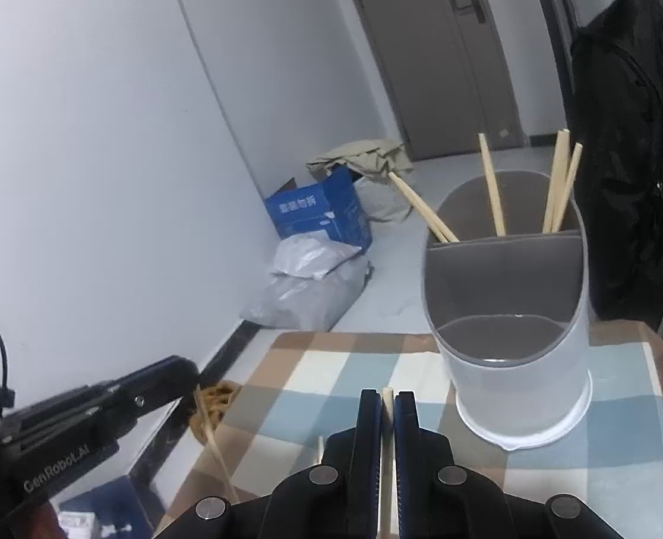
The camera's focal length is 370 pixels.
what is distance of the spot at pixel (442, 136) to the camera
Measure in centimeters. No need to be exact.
209 cm
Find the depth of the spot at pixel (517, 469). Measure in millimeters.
208 mm
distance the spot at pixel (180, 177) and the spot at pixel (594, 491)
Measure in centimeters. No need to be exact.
116 cm
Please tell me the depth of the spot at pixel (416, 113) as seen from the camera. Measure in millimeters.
2086 mm
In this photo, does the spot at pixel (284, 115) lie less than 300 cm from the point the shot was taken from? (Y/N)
Y
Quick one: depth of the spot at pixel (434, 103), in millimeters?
2001 mm
